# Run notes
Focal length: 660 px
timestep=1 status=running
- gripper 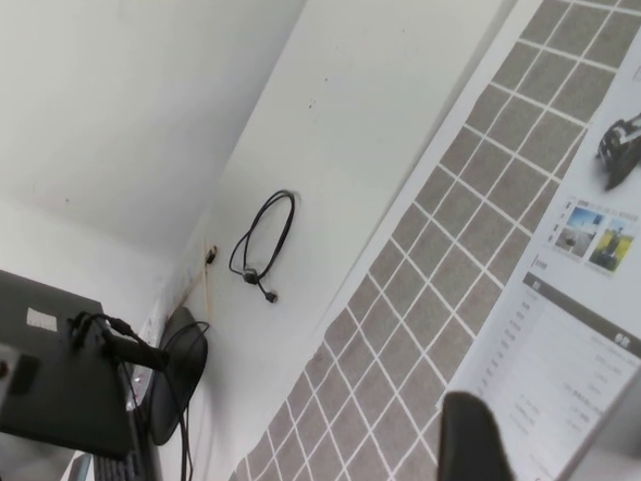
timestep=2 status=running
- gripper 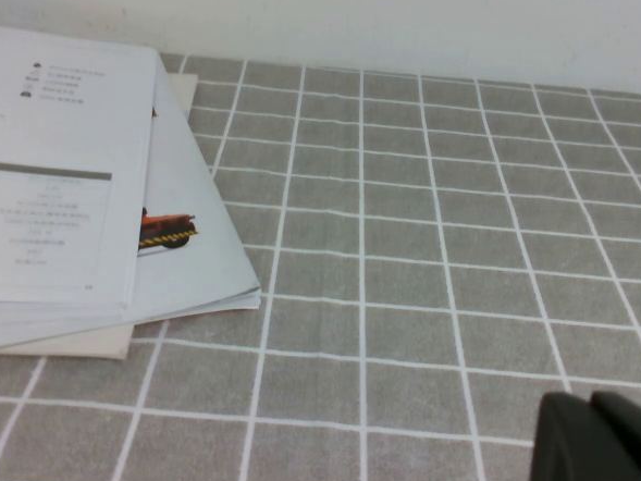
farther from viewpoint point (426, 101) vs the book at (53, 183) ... Point (426, 101)
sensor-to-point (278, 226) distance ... 0.399 m
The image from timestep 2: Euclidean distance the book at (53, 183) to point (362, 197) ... 0.188 m
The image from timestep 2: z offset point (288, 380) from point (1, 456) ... 0.044 m
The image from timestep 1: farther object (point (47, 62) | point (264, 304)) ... Point (47, 62)
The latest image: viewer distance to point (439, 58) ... 0.584 m
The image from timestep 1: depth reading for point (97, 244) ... 1.226 m
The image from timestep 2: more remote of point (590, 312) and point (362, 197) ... Point (362, 197)
